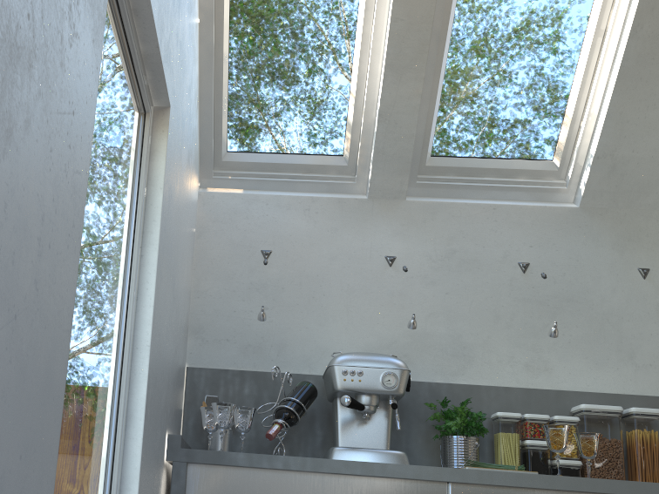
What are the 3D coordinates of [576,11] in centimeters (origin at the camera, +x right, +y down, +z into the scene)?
(105, -100, 367)

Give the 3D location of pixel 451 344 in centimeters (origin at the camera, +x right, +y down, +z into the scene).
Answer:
(54, 45, 359)

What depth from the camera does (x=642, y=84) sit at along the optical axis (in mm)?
3655

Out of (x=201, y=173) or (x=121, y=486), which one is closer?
(x=121, y=486)

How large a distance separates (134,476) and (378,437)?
51.6 inches

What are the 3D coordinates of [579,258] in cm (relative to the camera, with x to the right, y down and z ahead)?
(113, 7, 380)

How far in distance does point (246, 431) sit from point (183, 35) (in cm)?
152

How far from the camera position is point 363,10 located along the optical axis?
358 centimetres

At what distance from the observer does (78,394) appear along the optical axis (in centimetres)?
165

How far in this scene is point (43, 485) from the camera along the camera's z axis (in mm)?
1124

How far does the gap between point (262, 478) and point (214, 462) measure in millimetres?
192

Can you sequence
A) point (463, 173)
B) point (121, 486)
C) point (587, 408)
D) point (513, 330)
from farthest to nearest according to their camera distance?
point (463, 173)
point (513, 330)
point (587, 408)
point (121, 486)

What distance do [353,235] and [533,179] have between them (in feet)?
3.03

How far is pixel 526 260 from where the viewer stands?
377cm

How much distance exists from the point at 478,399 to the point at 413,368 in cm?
30

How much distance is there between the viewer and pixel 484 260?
12.3ft

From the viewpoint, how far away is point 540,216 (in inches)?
152

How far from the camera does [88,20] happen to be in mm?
1372

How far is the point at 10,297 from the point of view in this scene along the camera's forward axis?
96cm

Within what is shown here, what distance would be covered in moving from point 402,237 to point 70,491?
2423mm

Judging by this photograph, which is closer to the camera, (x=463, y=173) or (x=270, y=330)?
(x=270, y=330)

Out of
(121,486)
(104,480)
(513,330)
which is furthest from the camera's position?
(513,330)

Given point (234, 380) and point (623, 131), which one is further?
point (623, 131)
